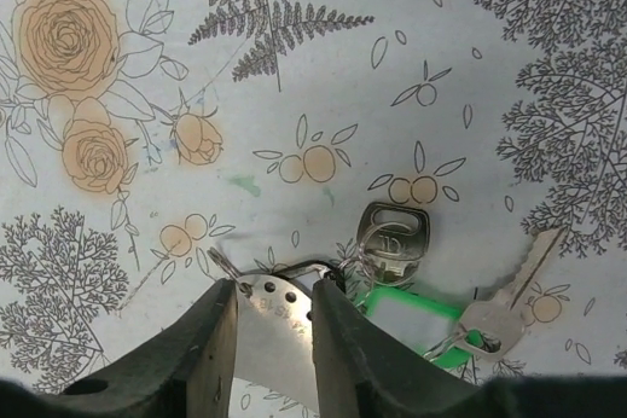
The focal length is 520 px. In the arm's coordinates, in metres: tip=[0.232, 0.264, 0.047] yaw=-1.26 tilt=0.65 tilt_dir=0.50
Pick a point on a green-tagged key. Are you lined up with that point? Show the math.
Green-tagged key: pixel (411, 317)
Spot straight below the gripper: (291, 247)
Error right in the image: about 0.044 m
Error up in the image: about -0.024 m
Image right, in the arm's axes = (cos(yaw), sin(yaw)) = (cos(-1.26), sin(-1.26)) = (0.306, -0.952)
Image up, in the arm's axes = (-sin(yaw), cos(yaw)) = (0.952, 0.306)
Move = error right * image right + error up * image up = 0.044 * (0.306, -0.952) + (-0.024) * (0.952, 0.306) = (-0.009, -0.049) m
Goal = tip + move = (0.232, 0.264) + (-0.009, -0.049) = (0.223, 0.215) m
Length of the move = sqrt((-0.009)^2 + (-0.049)^2) = 0.050 m
Lined up (within 0.02 m)? 0.050 >= 0.02, so no
